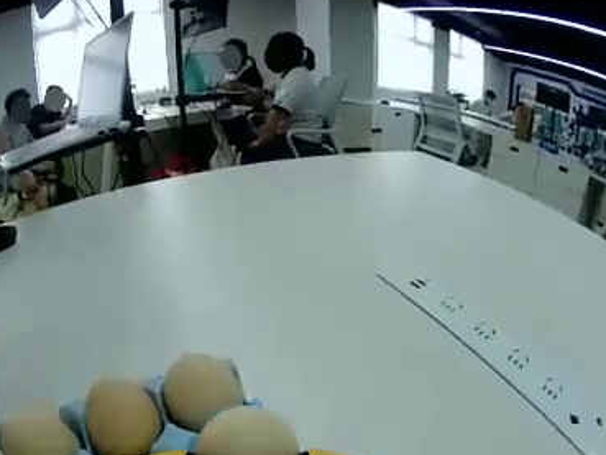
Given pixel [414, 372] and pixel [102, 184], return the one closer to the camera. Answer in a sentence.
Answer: In the comparison between pixel [414, 372] and pixel [102, 184], the closer to the camera is pixel [414, 372].
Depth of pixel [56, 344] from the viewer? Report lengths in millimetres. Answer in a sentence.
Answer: In this image, the depth of pixel [56, 344] is roughly 218 mm.
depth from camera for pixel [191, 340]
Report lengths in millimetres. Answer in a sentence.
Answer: In camera coordinates, pixel [191, 340] has a depth of 239 mm.
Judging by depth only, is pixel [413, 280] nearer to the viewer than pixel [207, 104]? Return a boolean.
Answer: True
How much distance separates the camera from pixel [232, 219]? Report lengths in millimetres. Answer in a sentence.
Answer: Looking through the camera, pixel [232, 219] is about 452 mm away.
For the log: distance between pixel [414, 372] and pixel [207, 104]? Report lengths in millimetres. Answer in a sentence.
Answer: Measured point to point, pixel [414, 372] and pixel [207, 104] are 2152 mm apart.
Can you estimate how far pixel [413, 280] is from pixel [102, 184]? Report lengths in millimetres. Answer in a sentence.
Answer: As the crow flies, pixel [102, 184] to pixel [413, 280] is 1993 mm.
